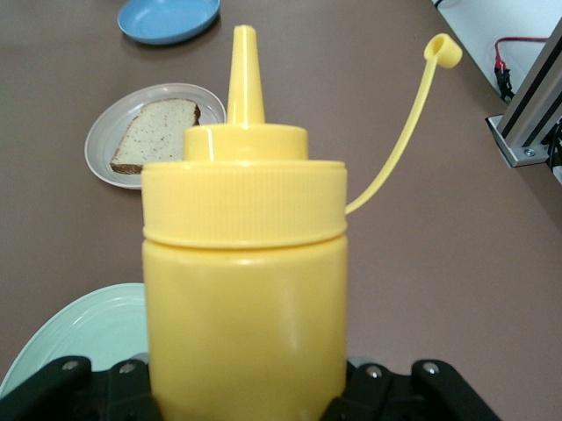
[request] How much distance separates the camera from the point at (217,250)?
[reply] Roughly 8.0 cm.
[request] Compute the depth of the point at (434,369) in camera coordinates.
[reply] Estimated at 10.4 cm.
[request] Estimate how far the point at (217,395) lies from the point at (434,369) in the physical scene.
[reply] Just about 6.6 cm.
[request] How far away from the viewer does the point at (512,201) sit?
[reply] Looks like 38.5 cm.
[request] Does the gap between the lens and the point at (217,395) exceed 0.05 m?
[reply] Yep.
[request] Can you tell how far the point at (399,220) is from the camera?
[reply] Estimated at 38.5 cm.
